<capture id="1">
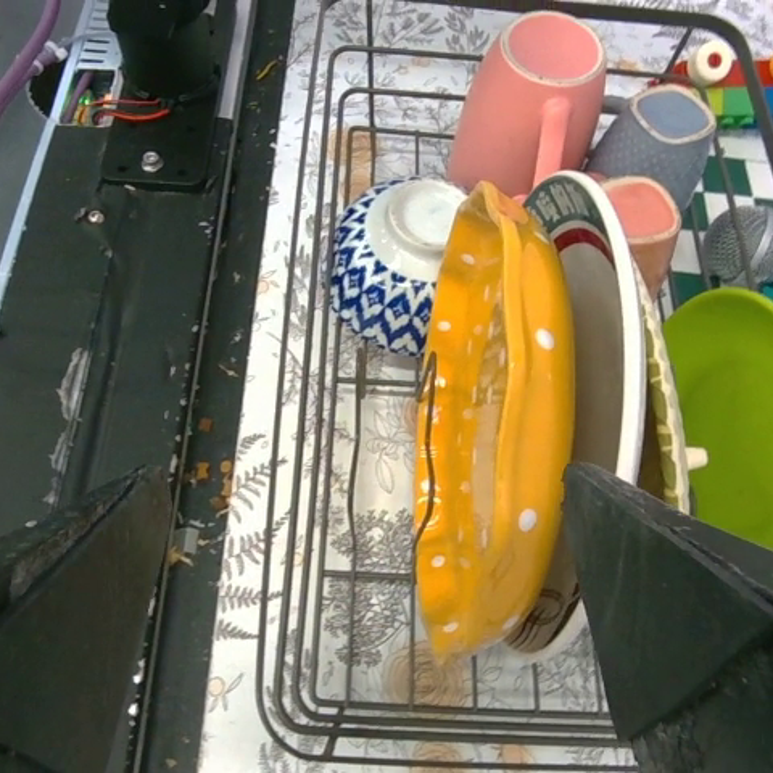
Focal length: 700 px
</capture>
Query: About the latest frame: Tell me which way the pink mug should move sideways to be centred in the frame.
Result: left
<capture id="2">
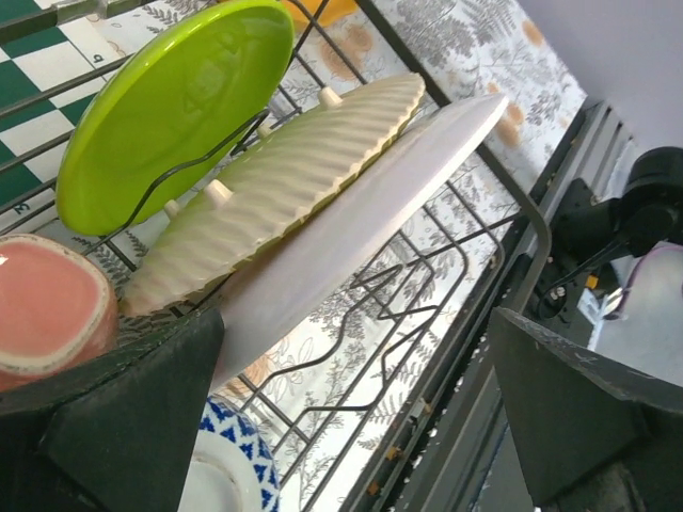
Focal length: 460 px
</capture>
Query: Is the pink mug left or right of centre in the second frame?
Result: left
